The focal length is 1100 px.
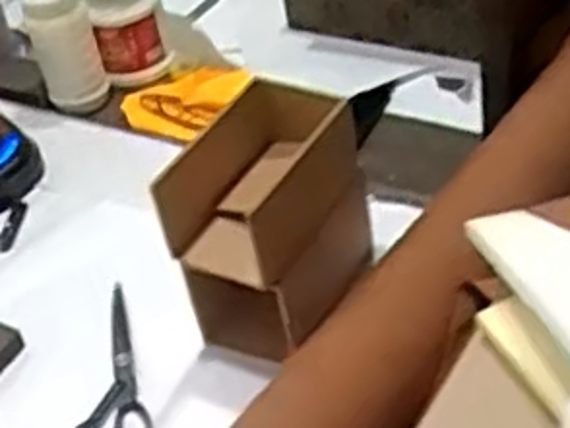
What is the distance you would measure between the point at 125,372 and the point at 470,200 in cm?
37.4

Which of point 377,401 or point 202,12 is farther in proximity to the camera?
point 202,12

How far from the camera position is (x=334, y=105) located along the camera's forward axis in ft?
3.357

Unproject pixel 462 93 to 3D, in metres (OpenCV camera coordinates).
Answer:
(0.227, -0.154, 1.386)

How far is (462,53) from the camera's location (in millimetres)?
1475

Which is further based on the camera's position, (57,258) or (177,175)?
(57,258)

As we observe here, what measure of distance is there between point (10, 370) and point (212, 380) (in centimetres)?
20.1

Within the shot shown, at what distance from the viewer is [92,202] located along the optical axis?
1.289 m

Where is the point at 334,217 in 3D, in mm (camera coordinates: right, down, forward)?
(48, 4, 1066)

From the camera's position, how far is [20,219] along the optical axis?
127.5 centimetres

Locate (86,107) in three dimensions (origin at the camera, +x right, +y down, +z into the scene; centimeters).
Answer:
(-26.2, -14.1, 146.5)

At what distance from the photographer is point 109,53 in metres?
1.452

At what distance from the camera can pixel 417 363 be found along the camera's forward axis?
3.143 feet

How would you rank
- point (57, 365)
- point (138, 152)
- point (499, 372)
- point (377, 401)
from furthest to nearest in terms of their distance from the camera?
point (138, 152), point (57, 365), point (377, 401), point (499, 372)

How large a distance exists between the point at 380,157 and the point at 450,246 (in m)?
0.337

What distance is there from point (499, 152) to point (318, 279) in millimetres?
224

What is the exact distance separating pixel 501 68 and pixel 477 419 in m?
0.565

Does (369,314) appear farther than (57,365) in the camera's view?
No

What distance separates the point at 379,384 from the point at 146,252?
345 millimetres

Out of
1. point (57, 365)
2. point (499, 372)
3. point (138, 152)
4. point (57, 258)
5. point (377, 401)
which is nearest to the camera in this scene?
point (499, 372)

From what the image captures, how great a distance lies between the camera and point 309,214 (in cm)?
101.4

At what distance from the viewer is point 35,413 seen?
42.22 inches

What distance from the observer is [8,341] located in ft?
3.696
